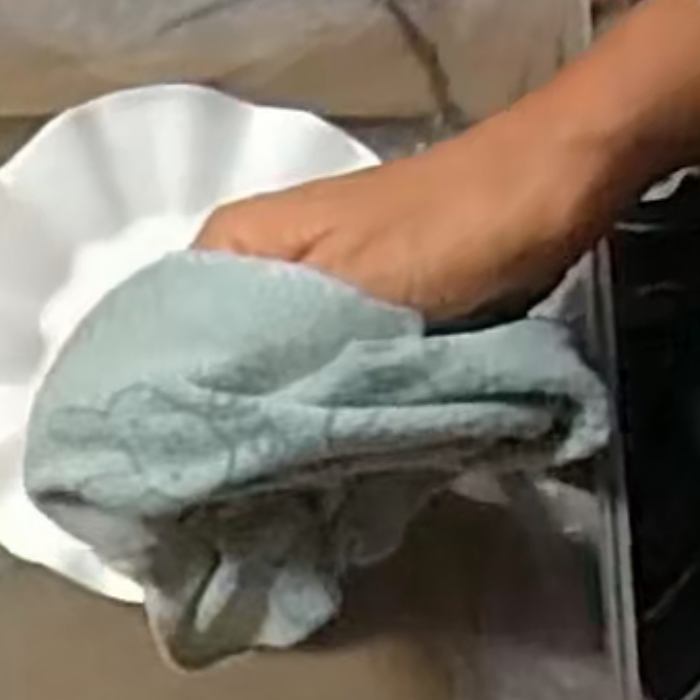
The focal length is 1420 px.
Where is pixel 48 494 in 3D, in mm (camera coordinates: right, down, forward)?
(-73, 35, 340)

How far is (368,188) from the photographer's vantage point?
348 millimetres

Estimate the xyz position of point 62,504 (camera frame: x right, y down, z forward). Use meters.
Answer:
(-0.070, 0.038, 0.344)

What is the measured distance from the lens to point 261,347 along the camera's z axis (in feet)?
1.07

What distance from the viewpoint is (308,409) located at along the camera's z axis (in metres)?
0.32

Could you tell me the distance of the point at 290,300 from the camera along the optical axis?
1.085 feet

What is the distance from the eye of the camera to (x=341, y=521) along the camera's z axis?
377mm

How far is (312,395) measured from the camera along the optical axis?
324 mm

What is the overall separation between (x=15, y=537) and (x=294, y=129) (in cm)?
18.1

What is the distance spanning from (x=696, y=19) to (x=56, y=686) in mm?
310

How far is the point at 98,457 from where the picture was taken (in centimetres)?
33.2

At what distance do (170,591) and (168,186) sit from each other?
201 mm

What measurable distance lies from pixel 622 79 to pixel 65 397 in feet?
0.53

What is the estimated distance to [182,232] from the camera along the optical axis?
0.53 meters

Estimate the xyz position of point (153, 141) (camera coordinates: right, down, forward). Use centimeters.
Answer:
(-7.3, -7.8, 52.4)

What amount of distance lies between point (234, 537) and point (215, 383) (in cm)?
6.3

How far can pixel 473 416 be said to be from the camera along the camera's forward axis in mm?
337
